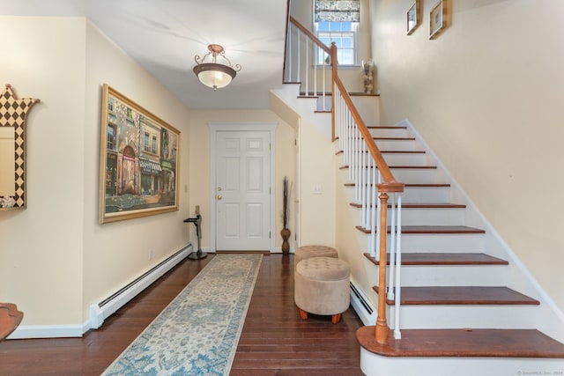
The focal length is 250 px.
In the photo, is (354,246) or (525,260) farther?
(354,246)

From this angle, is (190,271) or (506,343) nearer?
(506,343)

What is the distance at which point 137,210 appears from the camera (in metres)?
2.64

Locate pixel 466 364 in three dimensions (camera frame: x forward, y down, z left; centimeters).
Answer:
(141, 100, -104)

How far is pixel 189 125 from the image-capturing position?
4.21 meters

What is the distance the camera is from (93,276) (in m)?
2.04

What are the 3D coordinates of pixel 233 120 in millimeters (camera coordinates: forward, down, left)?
(4227, -1145, 825)

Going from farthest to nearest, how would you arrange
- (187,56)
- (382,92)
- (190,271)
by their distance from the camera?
(382,92) > (190,271) > (187,56)

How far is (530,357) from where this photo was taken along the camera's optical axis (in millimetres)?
1389

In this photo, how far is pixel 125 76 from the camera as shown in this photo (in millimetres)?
2432

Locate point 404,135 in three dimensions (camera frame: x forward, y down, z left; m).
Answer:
(3.26, -0.69, -1.60)

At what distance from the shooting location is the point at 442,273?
1.86 meters

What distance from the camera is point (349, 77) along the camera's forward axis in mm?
4609

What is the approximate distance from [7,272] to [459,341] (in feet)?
10.4

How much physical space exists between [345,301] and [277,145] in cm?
277

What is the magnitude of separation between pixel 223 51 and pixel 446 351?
2871 mm

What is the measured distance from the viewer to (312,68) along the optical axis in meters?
4.58

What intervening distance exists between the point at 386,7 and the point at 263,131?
271cm

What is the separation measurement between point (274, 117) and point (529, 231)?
3.42m

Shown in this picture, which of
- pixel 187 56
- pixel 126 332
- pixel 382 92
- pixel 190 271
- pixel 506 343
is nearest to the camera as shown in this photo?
pixel 506 343

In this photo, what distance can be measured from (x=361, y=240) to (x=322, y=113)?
74.3 inches

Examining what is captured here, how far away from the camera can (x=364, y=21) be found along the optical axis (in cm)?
461

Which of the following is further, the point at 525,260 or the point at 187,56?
the point at 187,56
